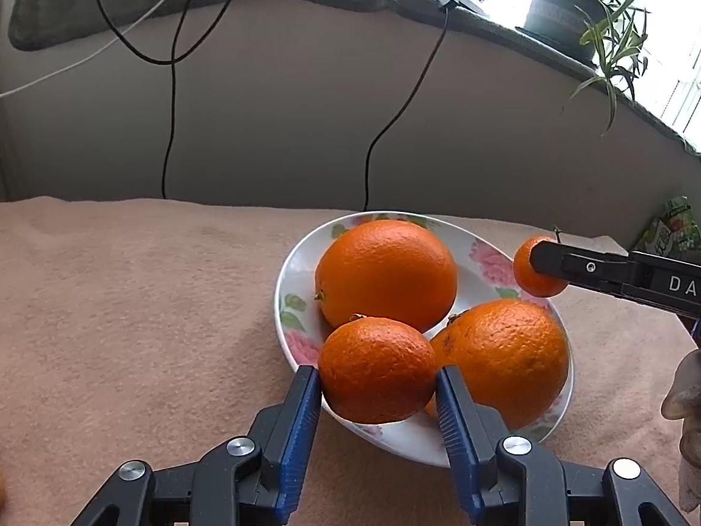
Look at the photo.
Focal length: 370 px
would the small mandarin at (377,368) be more than 2.4 cm across
A) No B) Yes
=> B
Length of the straight line joining the small mandarin at (377,368) and the floral white plate at (295,301)?
A) 9.2 cm B) 4.2 cm
=> A
Measure the straight-line distance from the pink cloth at (113,313) to the potted plant at (568,10).
A) 62.2 cm B) 35.4 cm C) 109.2 cm D) 20.1 cm
=> A
